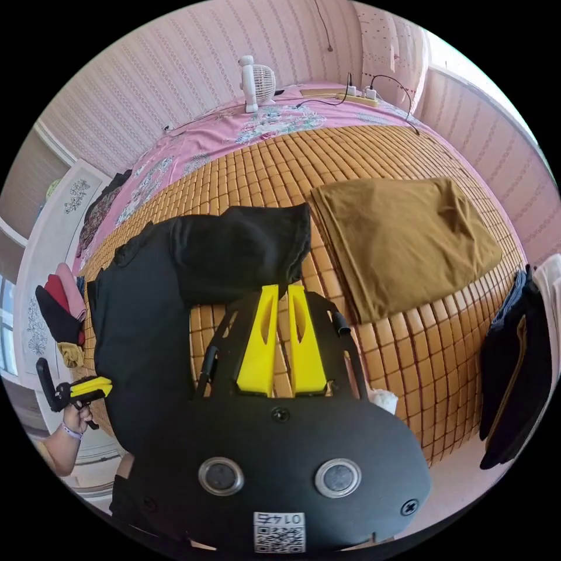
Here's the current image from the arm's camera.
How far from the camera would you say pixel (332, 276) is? ~19.5 centimeters.
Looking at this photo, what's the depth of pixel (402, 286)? ~15.6 centimeters.
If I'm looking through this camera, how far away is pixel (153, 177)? ~44.6 centimeters.
